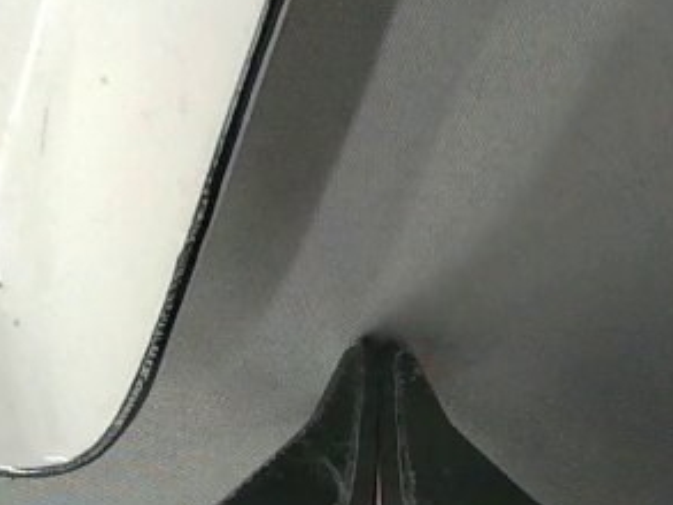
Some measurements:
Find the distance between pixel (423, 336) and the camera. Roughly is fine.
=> 15 cm, roughly.
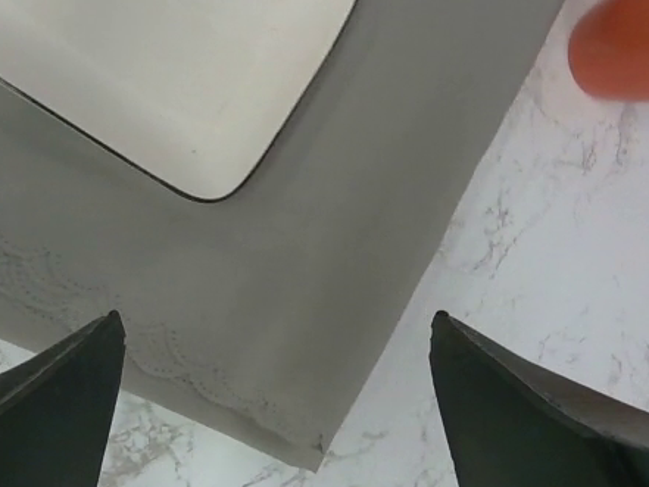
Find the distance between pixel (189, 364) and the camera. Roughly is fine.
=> 29 cm, roughly.
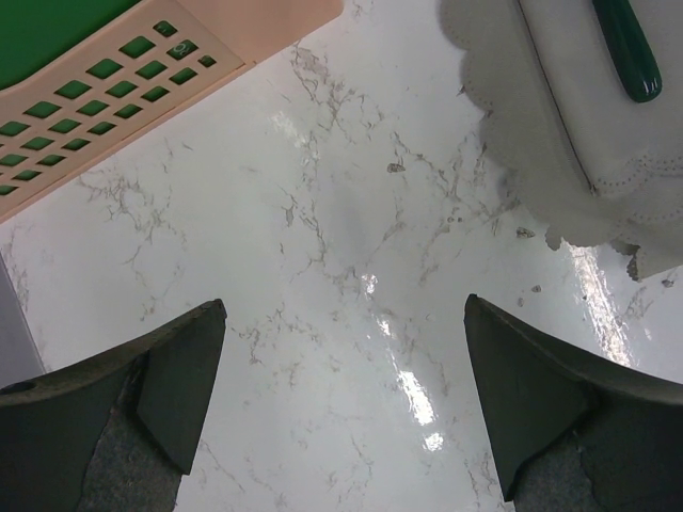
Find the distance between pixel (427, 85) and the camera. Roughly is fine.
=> 25 cm, roughly.
